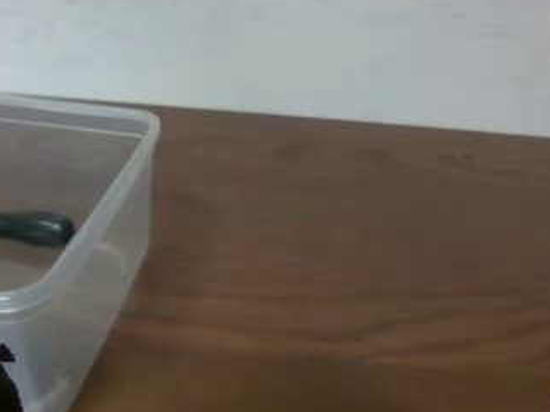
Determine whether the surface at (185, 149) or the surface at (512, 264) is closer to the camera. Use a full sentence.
When the surface at (185, 149) and the surface at (512, 264) are compared by distance to the camera, the closer is the surface at (512, 264).
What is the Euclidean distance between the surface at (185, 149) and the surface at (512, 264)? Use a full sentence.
The distance separating the surface at (185, 149) and the surface at (512, 264) is roughly 0.309 m.
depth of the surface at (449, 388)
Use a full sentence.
The camera sees the surface at (449, 388) at a depth of 0.318 m.
